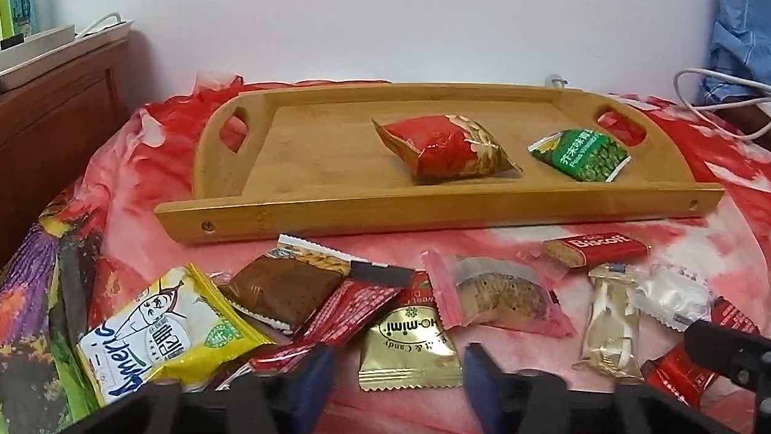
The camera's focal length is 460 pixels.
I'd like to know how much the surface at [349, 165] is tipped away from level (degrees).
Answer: 2
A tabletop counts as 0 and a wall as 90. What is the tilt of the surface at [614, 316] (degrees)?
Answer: 14
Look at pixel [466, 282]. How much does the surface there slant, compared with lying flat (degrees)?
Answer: 18
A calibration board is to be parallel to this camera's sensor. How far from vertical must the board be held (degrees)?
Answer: 32
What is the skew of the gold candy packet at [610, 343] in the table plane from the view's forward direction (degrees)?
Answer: 19
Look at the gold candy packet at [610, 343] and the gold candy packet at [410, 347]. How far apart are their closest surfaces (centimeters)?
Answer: 5.4
